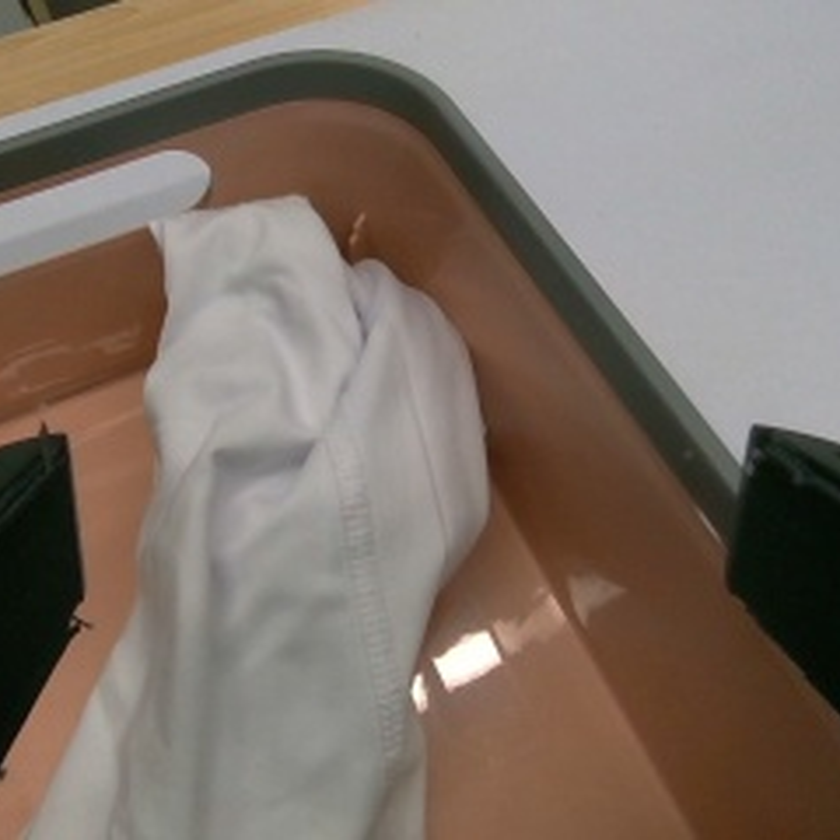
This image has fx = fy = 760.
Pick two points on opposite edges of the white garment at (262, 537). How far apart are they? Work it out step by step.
Actual size ≈ 6.1 cm
Opposite edges: (148, 515), (447, 574)
Apparent size = √((447 − 148)² + (574 − 515)²) = 305 px
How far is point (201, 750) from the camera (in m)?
0.13
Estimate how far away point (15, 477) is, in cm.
8.1
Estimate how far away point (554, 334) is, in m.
0.16
